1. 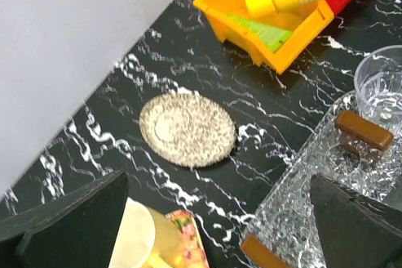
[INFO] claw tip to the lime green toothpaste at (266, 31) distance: 0.381 m
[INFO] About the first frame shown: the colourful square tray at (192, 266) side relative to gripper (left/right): left
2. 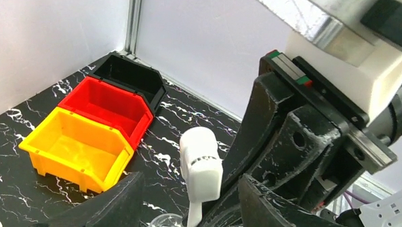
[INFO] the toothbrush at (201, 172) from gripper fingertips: 0.046 m
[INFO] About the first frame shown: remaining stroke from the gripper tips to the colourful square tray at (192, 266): 0.062 m
